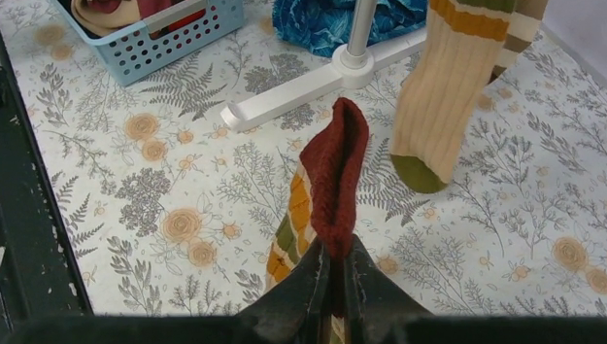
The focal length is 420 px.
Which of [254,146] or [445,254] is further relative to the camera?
[254,146]

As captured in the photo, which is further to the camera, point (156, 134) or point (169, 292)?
point (156, 134)

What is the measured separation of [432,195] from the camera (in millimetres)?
485

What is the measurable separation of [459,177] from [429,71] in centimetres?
19.0

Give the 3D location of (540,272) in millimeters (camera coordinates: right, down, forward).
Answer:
(261, 110, 435)

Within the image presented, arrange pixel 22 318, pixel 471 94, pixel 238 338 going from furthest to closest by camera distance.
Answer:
pixel 22 318, pixel 471 94, pixel 238 338

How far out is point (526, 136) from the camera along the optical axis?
0.528 m

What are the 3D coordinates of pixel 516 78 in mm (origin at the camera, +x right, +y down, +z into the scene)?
(303, -134, 579)

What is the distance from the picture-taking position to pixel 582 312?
412 mm

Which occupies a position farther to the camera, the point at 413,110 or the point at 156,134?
the point at 156,134

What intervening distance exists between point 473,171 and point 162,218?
368 millimetres

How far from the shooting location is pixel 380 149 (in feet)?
1.700

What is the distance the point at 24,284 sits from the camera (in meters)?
0.439

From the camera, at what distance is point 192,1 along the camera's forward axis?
528 mm

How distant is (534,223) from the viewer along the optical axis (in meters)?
0.465

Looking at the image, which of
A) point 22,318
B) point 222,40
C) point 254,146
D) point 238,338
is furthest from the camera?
point 222,40

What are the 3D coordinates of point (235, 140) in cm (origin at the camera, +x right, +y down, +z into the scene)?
(-8.2, -3.8, 52.7)

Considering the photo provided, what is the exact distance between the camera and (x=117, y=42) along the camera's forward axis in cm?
51.1

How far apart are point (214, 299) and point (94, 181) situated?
0.664ft

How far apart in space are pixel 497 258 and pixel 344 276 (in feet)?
1.319

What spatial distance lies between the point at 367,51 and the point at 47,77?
42.0 centimetres

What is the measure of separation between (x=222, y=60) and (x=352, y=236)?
517mm

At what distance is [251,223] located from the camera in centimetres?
47.0
